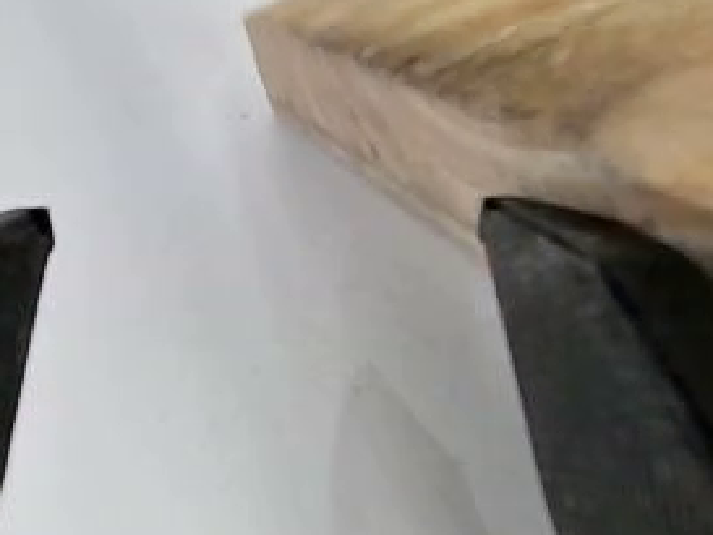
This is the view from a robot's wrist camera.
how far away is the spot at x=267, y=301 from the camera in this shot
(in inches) The image puts the spot at x=267, y=301 at a depth of 7 in.
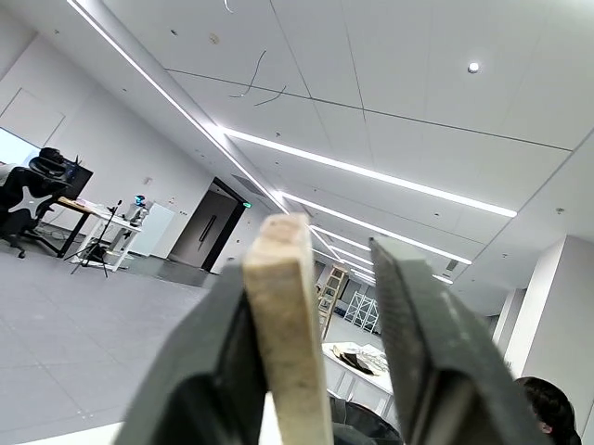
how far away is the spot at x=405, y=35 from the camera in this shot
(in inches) The image puts the spot at x=405, y=35 at a depth of 70 in.
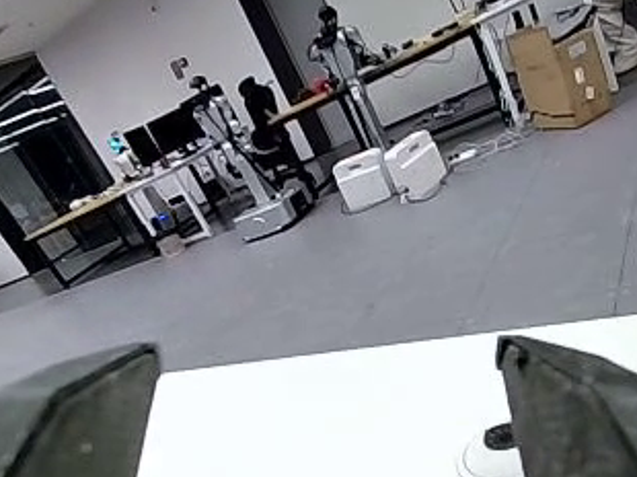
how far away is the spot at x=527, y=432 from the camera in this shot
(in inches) The image puts the spot at x=527, y=432 at a depth of 3 in.
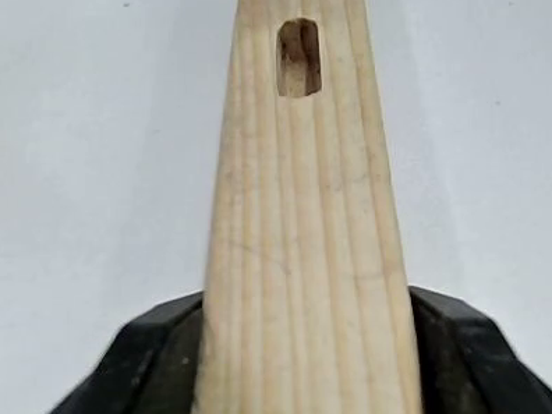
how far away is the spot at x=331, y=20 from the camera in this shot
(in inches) The image puts the spot at x=331, y=20 at a depth of 5 in.
